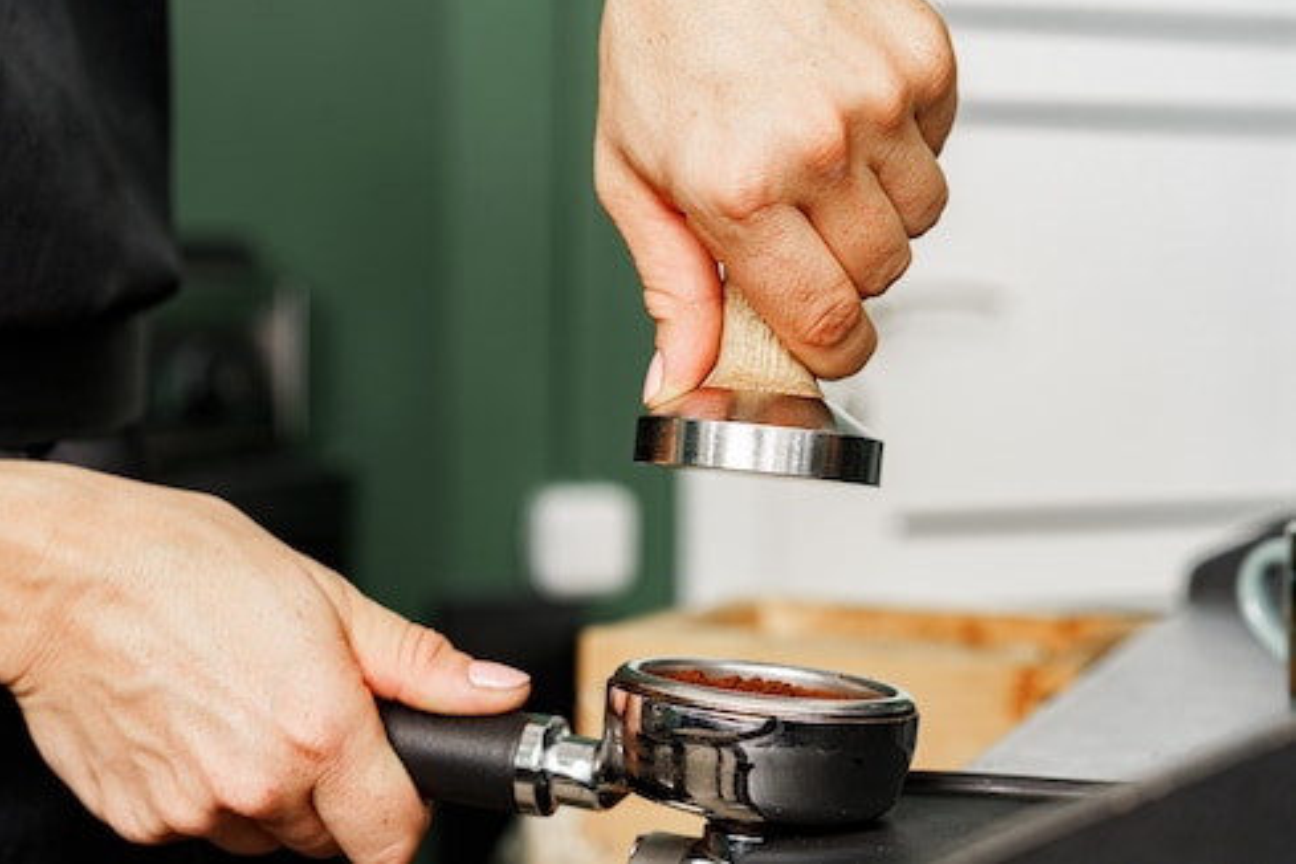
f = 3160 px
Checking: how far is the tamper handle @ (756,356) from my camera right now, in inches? approx. 30.0 inches
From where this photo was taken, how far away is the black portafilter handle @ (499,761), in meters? approx. 0.740 meters
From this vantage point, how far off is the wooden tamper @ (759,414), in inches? approx. 28.5 inches
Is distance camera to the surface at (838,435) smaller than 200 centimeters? yep
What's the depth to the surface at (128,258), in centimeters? approx. 88.5 centimeters
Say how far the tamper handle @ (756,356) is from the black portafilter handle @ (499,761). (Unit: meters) approx. 0.115 meters
